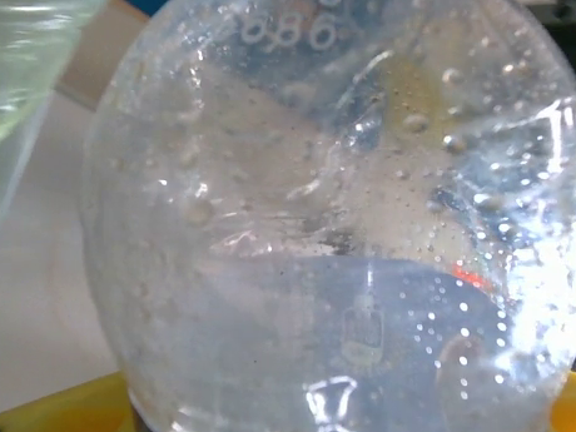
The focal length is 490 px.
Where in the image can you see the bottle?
[347,266]

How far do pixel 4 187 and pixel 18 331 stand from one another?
0.404ft

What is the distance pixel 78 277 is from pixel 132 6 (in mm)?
383

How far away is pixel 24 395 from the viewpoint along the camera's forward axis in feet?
1.330

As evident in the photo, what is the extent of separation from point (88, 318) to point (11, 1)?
306mm

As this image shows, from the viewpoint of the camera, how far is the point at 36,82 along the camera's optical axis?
31.4 cm

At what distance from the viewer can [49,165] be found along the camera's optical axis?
1.894 ft

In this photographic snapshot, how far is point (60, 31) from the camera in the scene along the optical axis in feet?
0.952

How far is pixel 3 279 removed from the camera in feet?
1.508

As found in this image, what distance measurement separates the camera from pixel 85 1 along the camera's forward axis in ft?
0.950

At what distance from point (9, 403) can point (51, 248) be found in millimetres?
157

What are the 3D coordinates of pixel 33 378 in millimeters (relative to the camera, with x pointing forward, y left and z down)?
(416, 204, 131)

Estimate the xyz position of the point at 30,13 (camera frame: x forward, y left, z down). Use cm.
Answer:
(26.2, 13.6, -10.7)

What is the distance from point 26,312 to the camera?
451 millimetres

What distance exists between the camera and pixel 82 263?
511 mm
